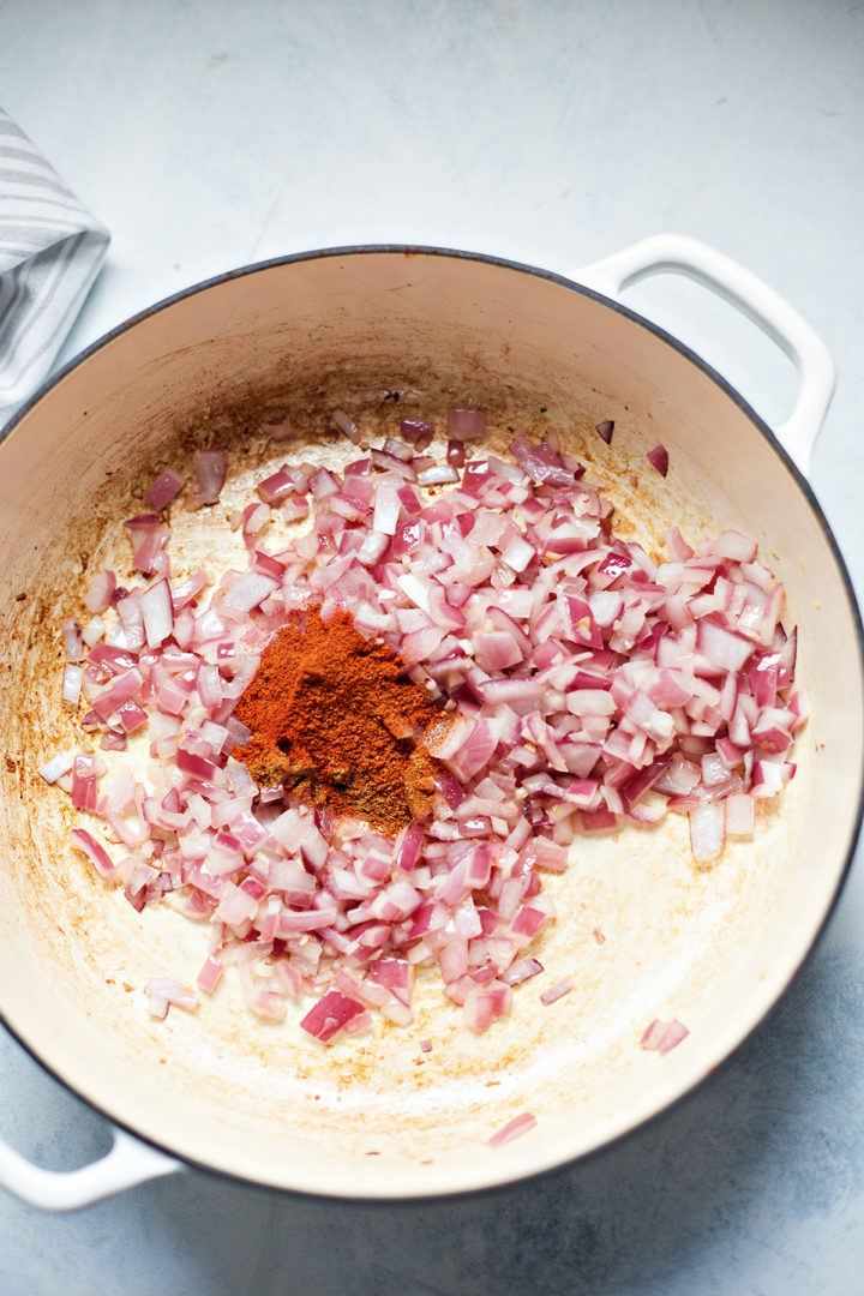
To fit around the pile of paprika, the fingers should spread 6cm.
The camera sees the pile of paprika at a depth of 47cm.
